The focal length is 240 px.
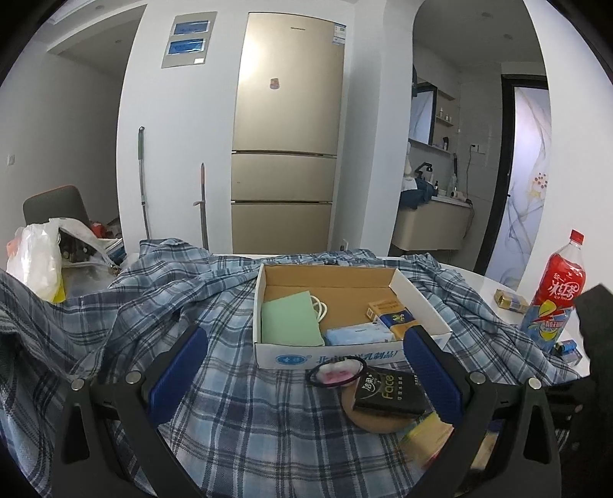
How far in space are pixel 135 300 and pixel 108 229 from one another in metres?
2.952

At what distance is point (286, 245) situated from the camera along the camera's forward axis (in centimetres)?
126.2

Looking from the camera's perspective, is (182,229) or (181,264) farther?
(182,229)

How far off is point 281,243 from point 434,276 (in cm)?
93.6

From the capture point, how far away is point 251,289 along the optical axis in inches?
15.11

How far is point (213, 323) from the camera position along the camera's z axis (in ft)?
0.927

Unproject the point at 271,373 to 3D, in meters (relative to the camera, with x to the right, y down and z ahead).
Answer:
(-0.037, 0.122, 0.227)

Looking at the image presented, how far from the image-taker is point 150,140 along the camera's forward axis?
3.999 ft

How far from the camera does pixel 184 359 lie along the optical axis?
3.10 inches

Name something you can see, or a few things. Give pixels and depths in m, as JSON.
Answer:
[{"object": "table", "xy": [494, 283], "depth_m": 0.485}, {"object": "box", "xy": [283, 357], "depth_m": 0.223}]

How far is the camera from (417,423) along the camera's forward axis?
0.173 m

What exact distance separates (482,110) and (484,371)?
92.91 inches

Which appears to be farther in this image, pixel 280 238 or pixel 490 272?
pixel 490 272

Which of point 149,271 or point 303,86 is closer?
point 149,271

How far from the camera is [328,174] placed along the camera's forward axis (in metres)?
1.158

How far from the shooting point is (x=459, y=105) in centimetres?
160.7

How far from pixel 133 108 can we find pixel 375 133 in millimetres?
1667

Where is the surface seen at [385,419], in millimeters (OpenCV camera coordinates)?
(70, 143, 165)
